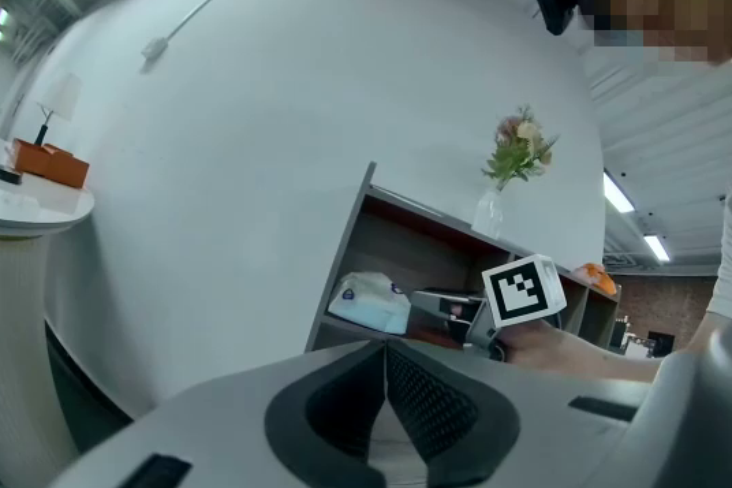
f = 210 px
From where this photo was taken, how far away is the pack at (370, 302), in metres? 0.318 m.
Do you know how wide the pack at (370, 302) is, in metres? 0.089 m.
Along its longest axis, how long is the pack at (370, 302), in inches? 4.9 in.
